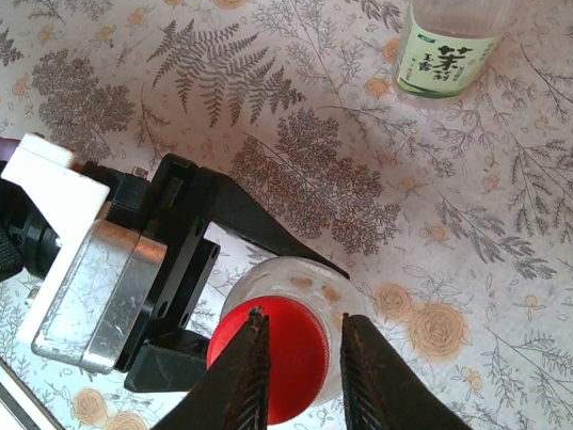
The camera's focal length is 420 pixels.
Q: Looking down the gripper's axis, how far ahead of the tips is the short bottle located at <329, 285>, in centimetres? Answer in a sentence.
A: The forward distance from the fingertips along the gripper's axis to the short bottle located at <329, 285> is 6.4 centimetres.
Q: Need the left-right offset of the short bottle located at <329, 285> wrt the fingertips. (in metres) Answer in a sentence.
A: To be in line with the short bottle located at <329, 285>, the fingertips should slide 0.010 metres right.
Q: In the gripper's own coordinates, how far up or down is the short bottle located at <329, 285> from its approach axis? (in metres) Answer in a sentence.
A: The up/down offset of the short bottle located at <329, 285> from the tool axis, in the end effector's frame, is 0.036 metres down.
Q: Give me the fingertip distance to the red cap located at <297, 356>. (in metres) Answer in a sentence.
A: Measured from the fingertips, the red cap located at <297, 356> is 0.007 metres away.
